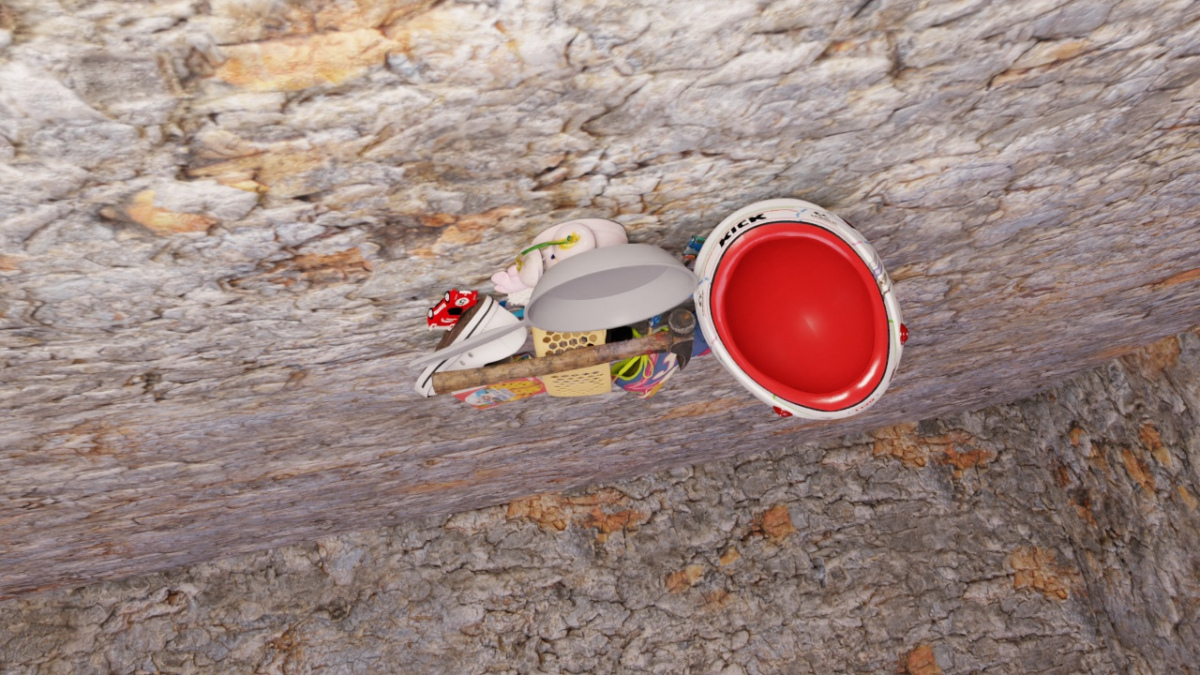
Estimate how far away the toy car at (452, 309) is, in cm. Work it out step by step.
Edges: (430, 329), (469, 290)
Actual span ≈ 7.3 cm
Apparent span = √((469 - 430)² + (329 - 290)²) = 55 px
Focal length ≈ 860 px
Distance from the camera = focal length × actual span / apparent span = 860 × 7.3 / 55 = 114.1 cm
